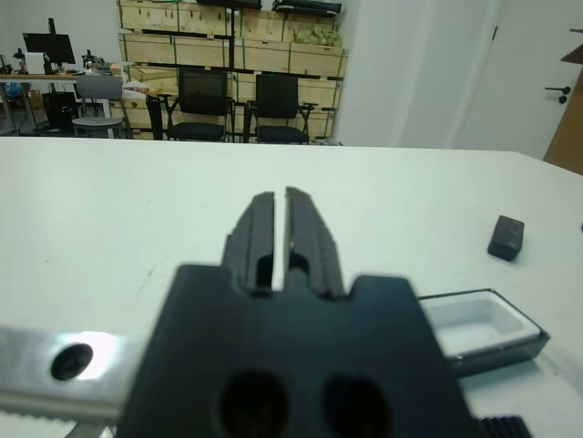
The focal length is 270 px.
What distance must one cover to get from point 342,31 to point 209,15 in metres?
1.184

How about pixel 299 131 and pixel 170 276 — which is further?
pixel 299 131

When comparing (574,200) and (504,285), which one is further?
(574,200)

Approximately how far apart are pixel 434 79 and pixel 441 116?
33.9 centimetres

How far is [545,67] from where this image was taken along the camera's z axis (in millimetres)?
1851

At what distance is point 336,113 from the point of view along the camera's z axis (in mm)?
2573

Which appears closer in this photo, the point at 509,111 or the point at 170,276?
the point at 170,276

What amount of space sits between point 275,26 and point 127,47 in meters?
1.383

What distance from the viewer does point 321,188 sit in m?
0.421

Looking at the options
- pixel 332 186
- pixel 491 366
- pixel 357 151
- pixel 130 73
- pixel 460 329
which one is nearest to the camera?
pixel 491 366

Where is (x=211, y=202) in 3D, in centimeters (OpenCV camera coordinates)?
(-8.4, -2.4, 35.4)

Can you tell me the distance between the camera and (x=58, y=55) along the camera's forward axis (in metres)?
2.870

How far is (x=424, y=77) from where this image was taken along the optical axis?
2.341 m

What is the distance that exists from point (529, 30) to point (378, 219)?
108.07 inches

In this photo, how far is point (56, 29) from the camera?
9.713ft

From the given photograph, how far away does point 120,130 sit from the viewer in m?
2.408

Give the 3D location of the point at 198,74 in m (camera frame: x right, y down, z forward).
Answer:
(-0.674, -1.270, 2.342)

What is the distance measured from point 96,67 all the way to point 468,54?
3.779m

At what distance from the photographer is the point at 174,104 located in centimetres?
231.3

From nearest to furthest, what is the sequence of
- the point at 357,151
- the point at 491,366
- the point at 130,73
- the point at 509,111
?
the point at 491,366 → the point at 357,151 → the point at 509,111 → the point at 130,73

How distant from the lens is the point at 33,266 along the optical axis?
22.4 centimetres

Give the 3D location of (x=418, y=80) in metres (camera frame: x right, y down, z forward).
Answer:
(1.257, -1.223, 2.354)

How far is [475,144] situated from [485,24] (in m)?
0.975
